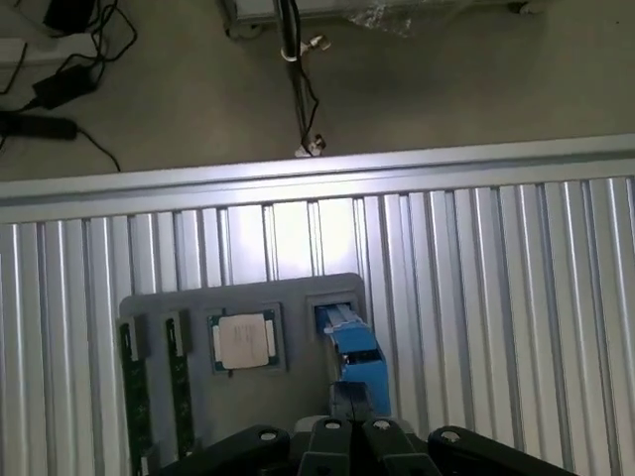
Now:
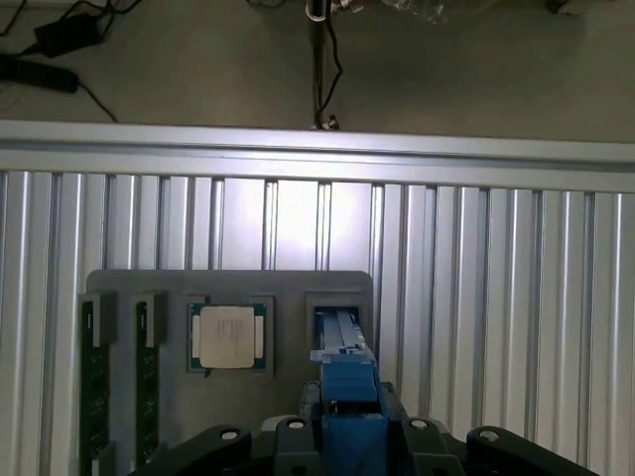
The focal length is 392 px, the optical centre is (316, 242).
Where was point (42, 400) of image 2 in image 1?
[91, 413]
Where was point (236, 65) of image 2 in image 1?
[223, 96]
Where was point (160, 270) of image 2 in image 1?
[181, 291]
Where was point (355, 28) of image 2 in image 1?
[331, 48]
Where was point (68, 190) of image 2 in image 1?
[96, 232]
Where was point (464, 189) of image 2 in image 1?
[432, 193]
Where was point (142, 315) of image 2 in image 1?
[171, 330]
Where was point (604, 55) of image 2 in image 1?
[569, 46]
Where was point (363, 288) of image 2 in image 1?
[355, 286]
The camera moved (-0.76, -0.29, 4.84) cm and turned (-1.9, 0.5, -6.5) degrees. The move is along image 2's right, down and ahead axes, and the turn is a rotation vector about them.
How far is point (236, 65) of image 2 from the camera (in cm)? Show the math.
In image 1: (223, 96)
Lens distortion: small
Without the rotation = (223, 96) rotated by (1.9, -0.5, 6.5) degrees = (236, 71)
Shift in y = 71 - 65 = 6 px, too small to triangulate
Estimated depth ≈ 112.7 cm
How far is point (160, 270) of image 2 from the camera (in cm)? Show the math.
In image 1: (181, 291)
Lens distortion: small
Without the rotation = (181, 291) rotated by (1.9, -0.5, 6.5) degrees = (174, 262)
Shift in x = 174 - 160 = 14 px
Pixels from centre = 174 - 316 = -142 px
Depth = (focal length · move right - pixels from centre · move ahead) / shift = (392 · (-0.76) - (-142) · 4.84) / 14 = (-297.92 - (-687.28)) / 14 = 389.36 / 14 = 27.8 cm
